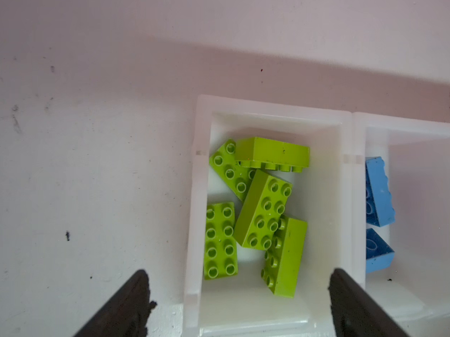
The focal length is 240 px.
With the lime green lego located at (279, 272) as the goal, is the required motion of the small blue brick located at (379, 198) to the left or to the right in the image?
left

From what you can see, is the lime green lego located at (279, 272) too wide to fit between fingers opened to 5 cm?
no

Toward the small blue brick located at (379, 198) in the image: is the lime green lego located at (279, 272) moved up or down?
up

